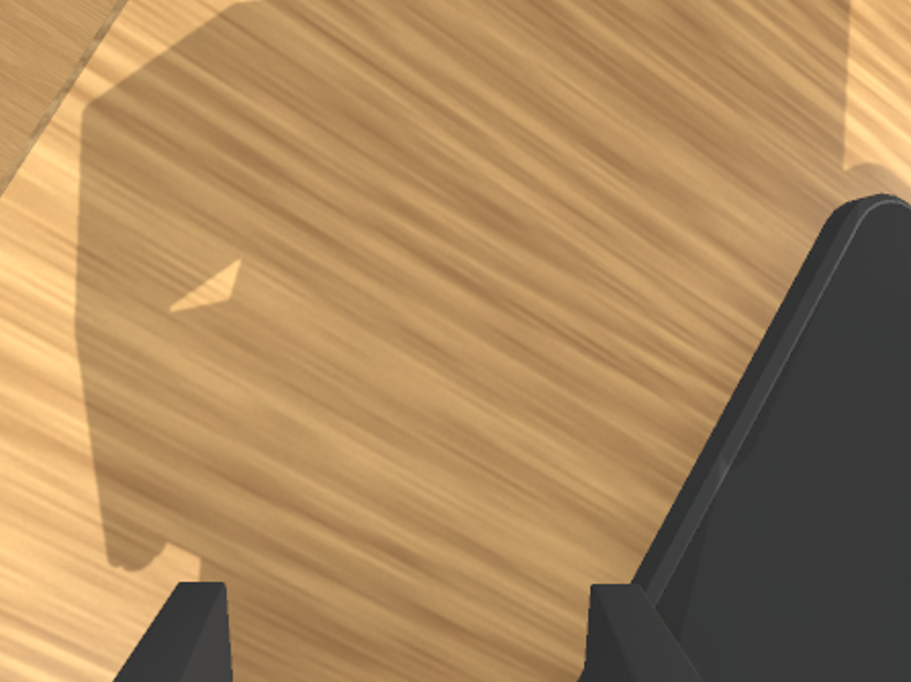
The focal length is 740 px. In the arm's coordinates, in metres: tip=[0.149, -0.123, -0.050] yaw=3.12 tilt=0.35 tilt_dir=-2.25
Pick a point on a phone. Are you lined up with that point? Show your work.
Phone: pixel (844, 519)
Where the gripper would land: (391, 624)
Gap right in the picture ~ 0.082 m
Gap up in the picture ~ 0.016 m
Picture right, in the arm's axes = (cos(yaw), sin(yaw)) = (cos(3.12), sin(3.12)) = (-1.000, 0.022)
Picture up, in the arm's axes = (-sin(yaw), cos(yaw)) = (-0.022, -1.000)
Move = gap right * picture right + gap up * picture up = 0.082 * (-1.000, 0.022) + 0.016 * (-0.022, -1.000) = (-0.082, -0.014) m
New position = tip + move = (0.149, -0.123) + (-0.082, -0.014) = (0.067, -0.137) m
Length of the move = sqrt((-0.082)**2 + (-0.014)**2) = 0.083 m
Lined up (within 0.02 m)? 0.083 >= 0.02, so no
